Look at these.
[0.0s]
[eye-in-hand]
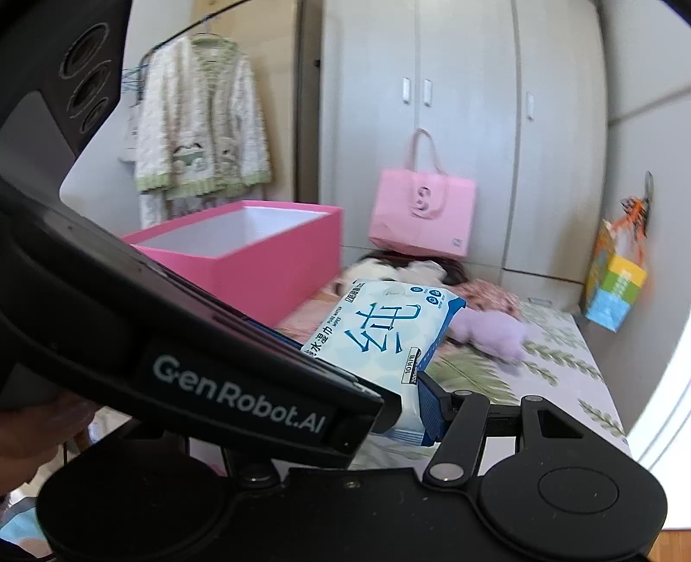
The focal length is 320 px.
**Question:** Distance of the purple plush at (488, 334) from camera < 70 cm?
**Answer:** yep

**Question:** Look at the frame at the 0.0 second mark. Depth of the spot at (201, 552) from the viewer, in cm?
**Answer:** 3.4 cm

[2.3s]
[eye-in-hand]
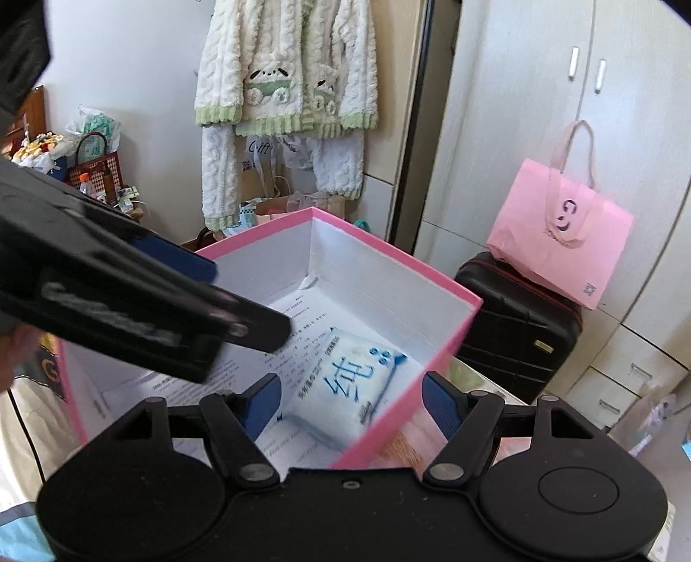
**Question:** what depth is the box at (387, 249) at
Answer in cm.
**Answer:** 29.3 cm

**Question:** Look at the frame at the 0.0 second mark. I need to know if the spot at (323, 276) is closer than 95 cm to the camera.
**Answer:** yep

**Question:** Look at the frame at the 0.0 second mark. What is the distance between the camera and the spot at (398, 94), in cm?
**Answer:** 91.8 cm

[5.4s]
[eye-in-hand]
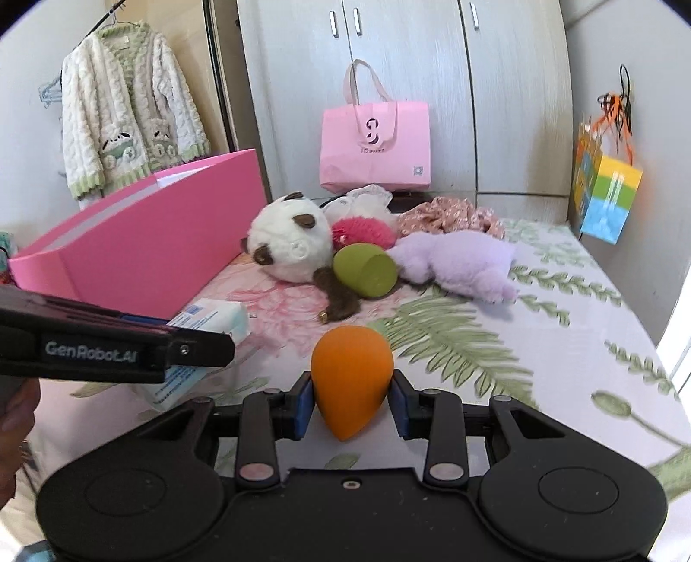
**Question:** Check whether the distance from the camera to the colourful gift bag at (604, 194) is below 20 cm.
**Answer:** nope

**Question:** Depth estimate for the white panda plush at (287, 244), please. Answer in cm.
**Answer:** 25.0 cm

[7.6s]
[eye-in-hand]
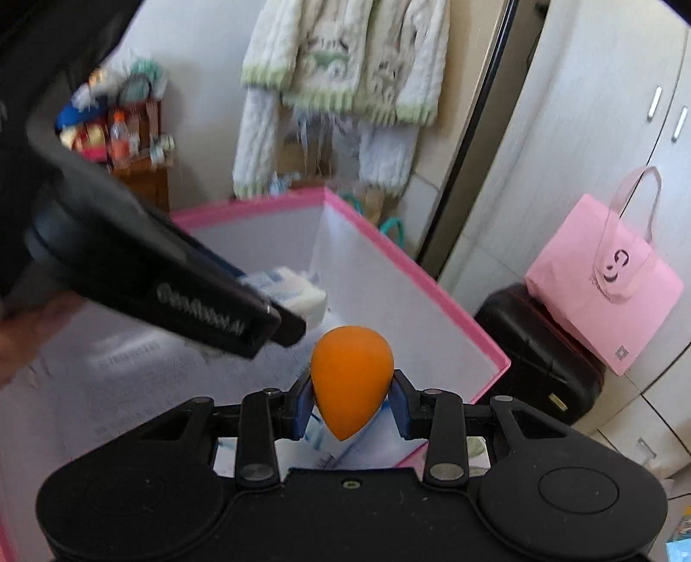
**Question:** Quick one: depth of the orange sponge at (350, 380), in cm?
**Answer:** 12.4 cm

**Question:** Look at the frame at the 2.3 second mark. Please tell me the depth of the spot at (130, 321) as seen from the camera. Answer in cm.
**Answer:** 6.5 cm

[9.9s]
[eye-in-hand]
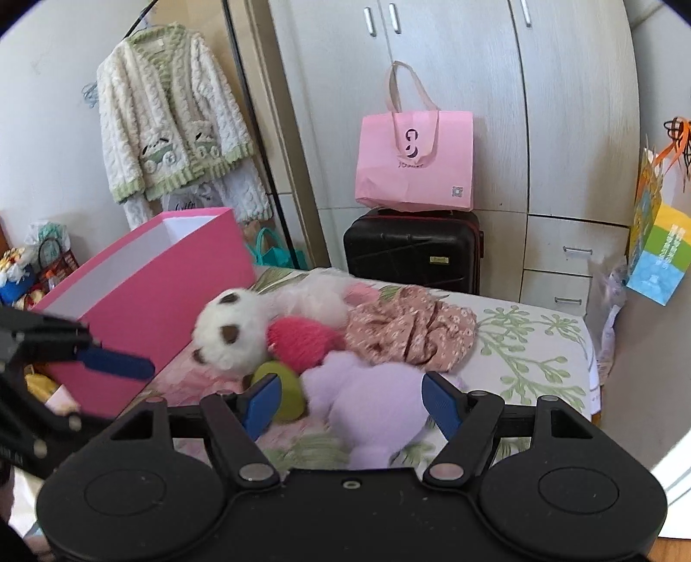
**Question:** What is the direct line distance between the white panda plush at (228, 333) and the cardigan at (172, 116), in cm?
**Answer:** 102.9 cm

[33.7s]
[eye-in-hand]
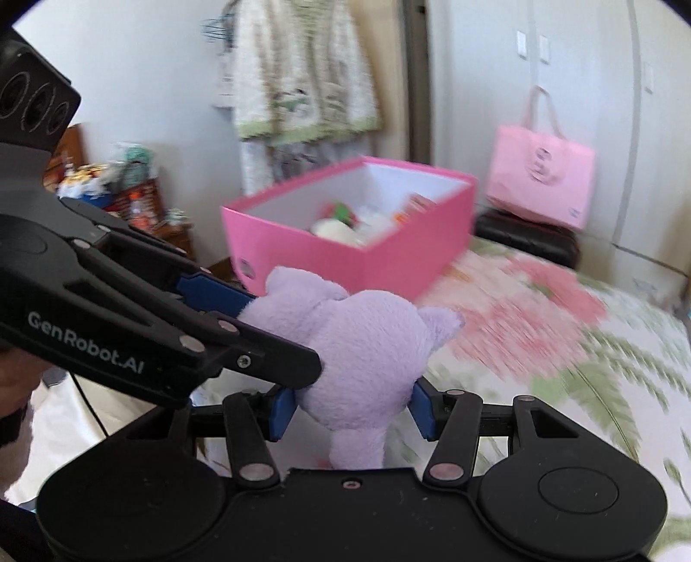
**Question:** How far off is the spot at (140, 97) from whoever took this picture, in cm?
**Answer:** 95.0 cm

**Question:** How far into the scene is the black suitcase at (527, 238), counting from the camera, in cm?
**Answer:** 80.2 cm

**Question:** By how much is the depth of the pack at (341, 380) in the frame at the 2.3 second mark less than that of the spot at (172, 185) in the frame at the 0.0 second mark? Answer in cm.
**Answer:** 63.8 cm

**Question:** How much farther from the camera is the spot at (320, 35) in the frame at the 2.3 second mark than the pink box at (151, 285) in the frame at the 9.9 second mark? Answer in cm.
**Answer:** 37.5 cm

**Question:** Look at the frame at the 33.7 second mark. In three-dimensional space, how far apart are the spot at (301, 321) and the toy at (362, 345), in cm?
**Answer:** 3.1 cm

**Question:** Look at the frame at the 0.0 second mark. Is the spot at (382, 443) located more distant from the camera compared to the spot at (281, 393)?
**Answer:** yep

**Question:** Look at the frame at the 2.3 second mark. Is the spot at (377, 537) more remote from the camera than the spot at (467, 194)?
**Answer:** nope

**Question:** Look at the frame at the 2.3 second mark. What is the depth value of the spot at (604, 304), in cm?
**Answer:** 69.9 cm

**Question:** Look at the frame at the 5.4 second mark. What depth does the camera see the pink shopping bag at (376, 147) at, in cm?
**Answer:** 80.9 cm

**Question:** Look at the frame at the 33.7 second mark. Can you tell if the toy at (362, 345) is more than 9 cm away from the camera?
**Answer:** yep

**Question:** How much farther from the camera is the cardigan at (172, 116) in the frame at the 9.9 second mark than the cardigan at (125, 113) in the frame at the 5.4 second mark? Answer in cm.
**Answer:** 13.1 cm

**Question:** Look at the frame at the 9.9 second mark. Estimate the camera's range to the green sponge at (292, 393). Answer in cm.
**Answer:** 22.7 cm

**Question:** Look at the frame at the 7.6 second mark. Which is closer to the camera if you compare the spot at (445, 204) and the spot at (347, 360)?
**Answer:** the spot at (347, 360)

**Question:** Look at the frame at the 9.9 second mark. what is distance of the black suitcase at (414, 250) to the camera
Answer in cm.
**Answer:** 78.0 cm

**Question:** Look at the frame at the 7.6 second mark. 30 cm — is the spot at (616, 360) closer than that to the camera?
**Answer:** nope

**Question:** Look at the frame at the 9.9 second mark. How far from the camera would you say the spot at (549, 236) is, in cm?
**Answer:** 80.8 cm

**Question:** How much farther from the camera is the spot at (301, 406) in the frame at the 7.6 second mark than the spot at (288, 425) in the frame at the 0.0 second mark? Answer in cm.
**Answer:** 4.3 cm

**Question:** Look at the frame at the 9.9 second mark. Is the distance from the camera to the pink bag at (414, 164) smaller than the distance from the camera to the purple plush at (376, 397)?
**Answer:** nope

